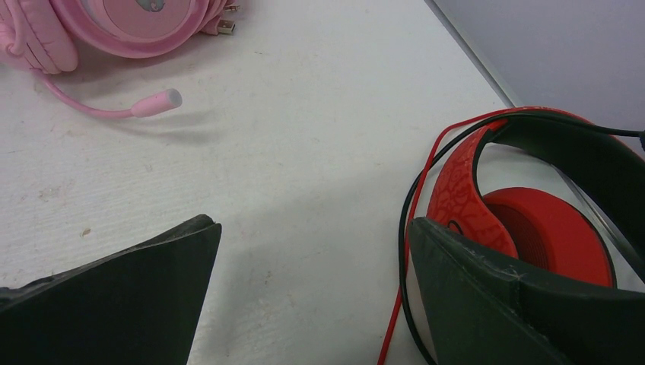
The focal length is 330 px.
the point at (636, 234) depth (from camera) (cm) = 21
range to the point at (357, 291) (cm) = 18
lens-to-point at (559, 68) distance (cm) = 28
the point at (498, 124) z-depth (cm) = 19
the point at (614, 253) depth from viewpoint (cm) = 21
